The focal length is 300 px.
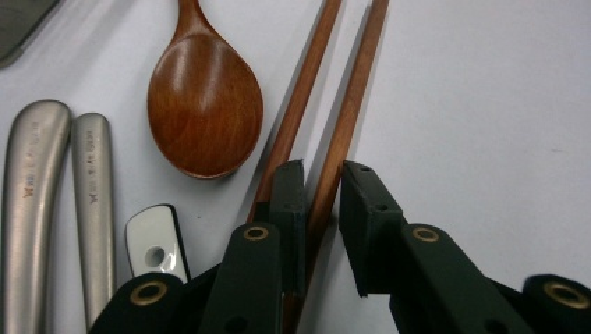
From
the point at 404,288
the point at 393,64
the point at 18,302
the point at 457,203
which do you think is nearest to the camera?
the point at 404,288

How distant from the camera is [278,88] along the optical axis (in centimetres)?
13.2

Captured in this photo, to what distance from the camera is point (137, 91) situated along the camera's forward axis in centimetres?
12.7

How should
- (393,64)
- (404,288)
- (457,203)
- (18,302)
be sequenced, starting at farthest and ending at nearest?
1. (393,64)
2. (457,203)
3. (18,302)
4. (404,288)

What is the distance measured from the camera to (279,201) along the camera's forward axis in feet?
0.25

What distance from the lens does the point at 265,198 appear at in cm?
9.4

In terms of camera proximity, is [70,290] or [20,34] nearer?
[70,290]

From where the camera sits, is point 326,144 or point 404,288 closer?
point 404,288

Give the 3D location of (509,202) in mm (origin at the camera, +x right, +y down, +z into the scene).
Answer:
(86, 14, 121)

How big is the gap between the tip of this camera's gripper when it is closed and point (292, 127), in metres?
0.03

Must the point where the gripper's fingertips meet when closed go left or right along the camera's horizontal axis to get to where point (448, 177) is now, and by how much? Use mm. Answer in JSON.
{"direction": "right", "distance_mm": 53}

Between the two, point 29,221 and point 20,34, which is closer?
point 29,221

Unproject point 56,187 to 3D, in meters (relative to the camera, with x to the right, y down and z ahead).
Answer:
(-0.086, 0.007, 0.108)

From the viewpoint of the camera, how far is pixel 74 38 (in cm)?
13.4

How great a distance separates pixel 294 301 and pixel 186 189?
0.188 feet

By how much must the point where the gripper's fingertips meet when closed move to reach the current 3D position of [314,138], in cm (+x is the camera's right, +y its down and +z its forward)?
(-0.2, -1.9, 0.6)

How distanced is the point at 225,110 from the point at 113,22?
0.08 m

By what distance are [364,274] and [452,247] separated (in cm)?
2.2

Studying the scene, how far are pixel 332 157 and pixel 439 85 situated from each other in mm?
74

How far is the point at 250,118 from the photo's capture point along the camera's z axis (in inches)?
4.40

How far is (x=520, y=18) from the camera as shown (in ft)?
0.52

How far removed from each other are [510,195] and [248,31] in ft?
0.44

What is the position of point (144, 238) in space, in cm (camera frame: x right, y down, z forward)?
(-5.2, 2.5, 10.4)

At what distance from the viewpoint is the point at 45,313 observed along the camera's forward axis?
0.09 meters

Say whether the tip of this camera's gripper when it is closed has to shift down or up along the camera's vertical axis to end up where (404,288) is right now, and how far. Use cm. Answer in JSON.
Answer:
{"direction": "down", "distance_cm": 1.8}

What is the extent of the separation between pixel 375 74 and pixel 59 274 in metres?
0.14

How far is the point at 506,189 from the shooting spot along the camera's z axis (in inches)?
4.84
